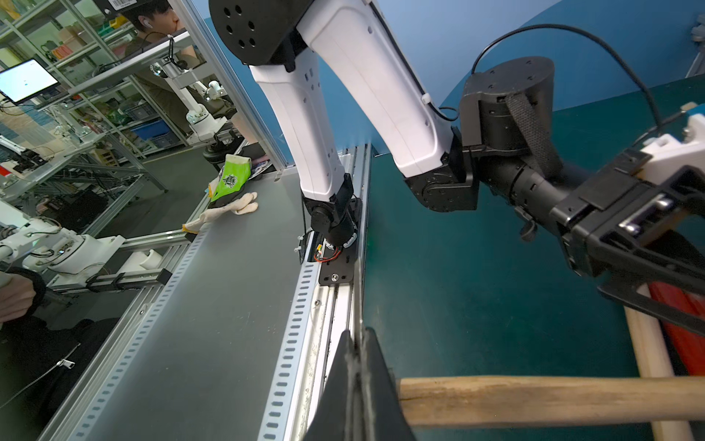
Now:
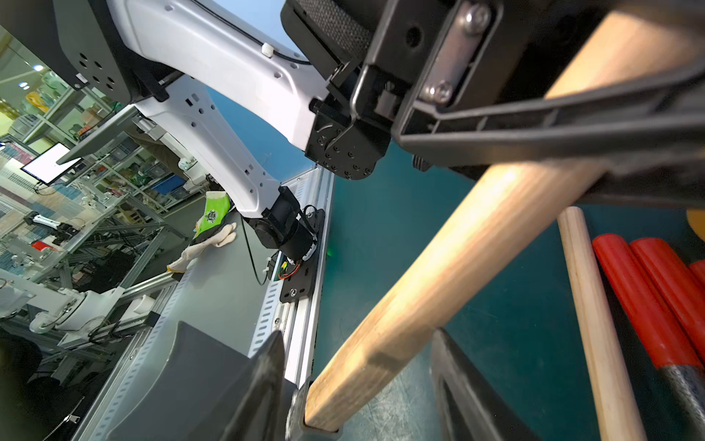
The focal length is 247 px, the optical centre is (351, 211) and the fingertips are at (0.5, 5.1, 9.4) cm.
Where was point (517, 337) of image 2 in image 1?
[573, 358]
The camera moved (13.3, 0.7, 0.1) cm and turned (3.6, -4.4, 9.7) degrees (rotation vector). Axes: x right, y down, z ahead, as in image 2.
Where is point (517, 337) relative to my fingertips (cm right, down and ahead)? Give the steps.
Match in image 1: (573, 358)
Lens distortion: small
With the camera's turn undone = (573, 358) rotated by (-3.6, 4.4, -9.7) degrees = (646, 346)
Shift in x = 646 - 517 = 129 px
Pixels from centre = 646 - 351 = 295 px
Depth = (focal length * move right - pixels from centre * move ahead) / shift = (247 * 13.3 - 295 * 0.1) / 129 = (3285.1 - 29.5) / 129 = 3255.6 / 129 = 25.2 cm
Right of the camera ~ 16.8 cm
Down from the camera ~ 12.0 cm
From the fingertips = (right, down, depth) - fingertips = (16.8, 12.0, 25.2) - (0.5, 5.1, 9.4) = (16.3, 6.9, 15.8) cm
Between the fingers? no
